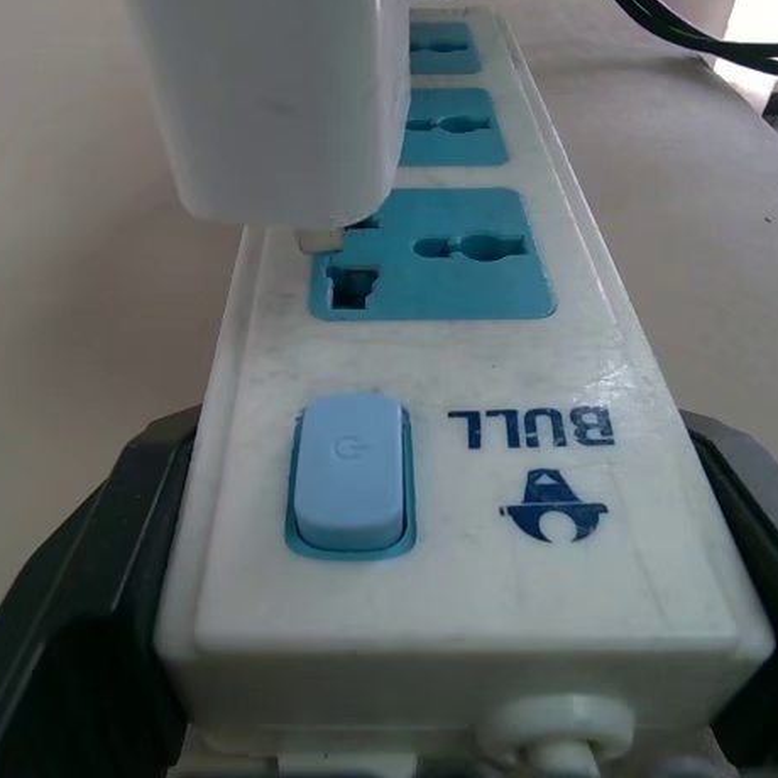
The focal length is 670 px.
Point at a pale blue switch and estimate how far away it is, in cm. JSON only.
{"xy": [350, 460], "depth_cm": 6.6}
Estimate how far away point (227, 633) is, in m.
0.058
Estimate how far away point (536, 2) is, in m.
0.280
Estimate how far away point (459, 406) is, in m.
0.075
